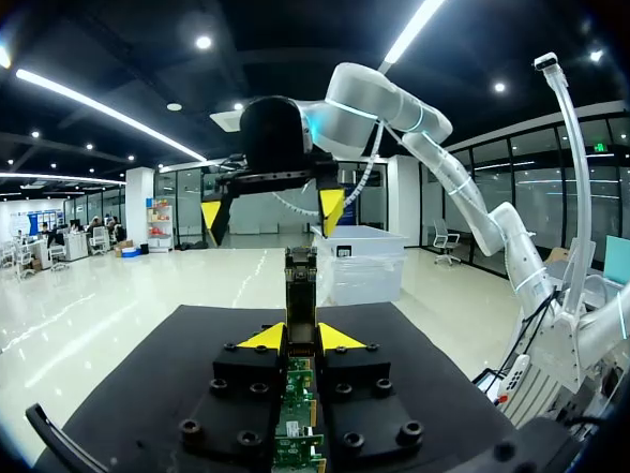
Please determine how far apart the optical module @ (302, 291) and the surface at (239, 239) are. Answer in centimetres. 567.8
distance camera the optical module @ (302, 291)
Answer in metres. 0.102
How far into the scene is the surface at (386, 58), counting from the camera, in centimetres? 162.7
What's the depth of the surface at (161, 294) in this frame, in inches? 98.4
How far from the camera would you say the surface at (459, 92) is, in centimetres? 219.0
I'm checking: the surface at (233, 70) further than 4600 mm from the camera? No.
